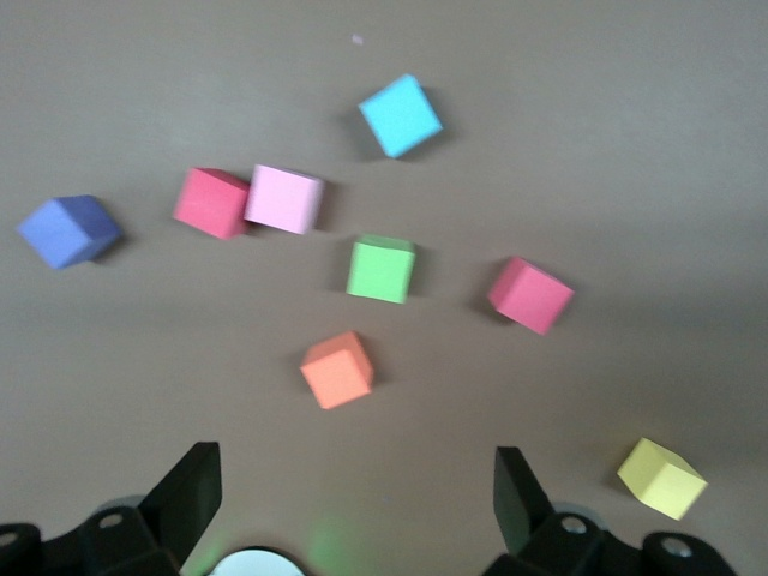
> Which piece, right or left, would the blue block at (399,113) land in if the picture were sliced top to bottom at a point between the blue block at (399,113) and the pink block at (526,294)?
Left.
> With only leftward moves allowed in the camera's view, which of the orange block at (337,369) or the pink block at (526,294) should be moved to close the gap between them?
The pink block.
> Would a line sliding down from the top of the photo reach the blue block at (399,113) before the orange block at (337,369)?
Yes.
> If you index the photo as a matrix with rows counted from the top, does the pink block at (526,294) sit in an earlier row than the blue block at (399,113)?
No.
